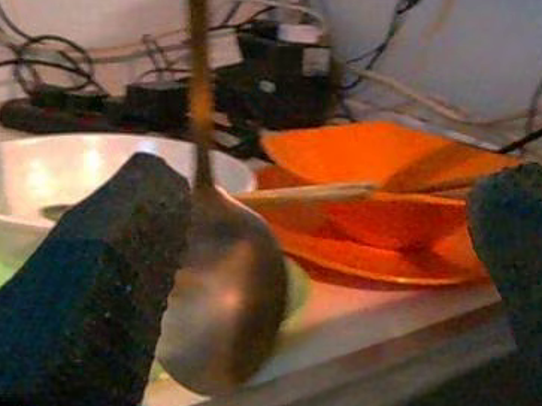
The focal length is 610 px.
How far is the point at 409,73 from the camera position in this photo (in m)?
0.638

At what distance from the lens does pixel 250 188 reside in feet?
1.061

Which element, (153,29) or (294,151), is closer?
(294,151)

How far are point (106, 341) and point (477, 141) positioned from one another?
53.6cm

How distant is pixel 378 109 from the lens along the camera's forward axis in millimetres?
680

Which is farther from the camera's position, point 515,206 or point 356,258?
point 356,258

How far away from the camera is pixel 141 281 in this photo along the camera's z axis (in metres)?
0.080

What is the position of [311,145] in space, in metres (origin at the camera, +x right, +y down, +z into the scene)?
(0.032, -0.046, 0.472)

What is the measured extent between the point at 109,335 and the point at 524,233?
58mm

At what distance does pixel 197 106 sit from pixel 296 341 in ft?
0.650

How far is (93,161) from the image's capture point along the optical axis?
1.254 feet

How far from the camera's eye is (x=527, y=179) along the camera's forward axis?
9.3 cm

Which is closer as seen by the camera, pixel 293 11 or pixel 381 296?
pixel 381 296

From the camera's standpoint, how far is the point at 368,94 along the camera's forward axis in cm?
69.6

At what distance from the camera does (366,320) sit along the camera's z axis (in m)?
0.335

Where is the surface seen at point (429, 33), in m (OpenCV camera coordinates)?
(0.166, -0.178, 0.606)

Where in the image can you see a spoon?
(217, 285)

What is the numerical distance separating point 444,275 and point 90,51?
1.914ft
